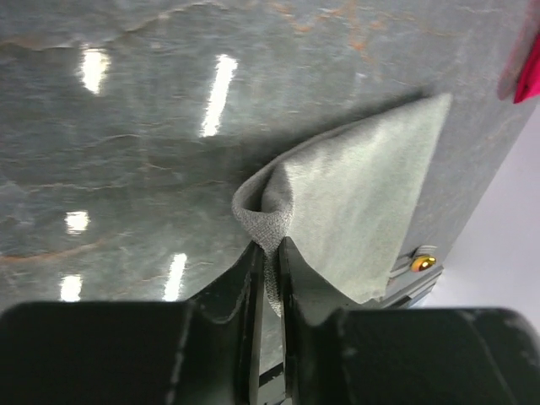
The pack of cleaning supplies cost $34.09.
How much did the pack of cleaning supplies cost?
The pack of cleaning supplies cost $34.09.
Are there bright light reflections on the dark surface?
Yes, there are several.
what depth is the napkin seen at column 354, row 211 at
25.6 centimetres.
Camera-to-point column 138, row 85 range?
11.6 centimetres.
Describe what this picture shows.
A black gripper pinches a corner of a light grey cloth lying on a dark, veined stone-like surface, with a bit of something red at the upper right edge.
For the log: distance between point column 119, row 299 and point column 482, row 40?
35.8 centimetres.
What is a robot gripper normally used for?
Grasping and holding things.
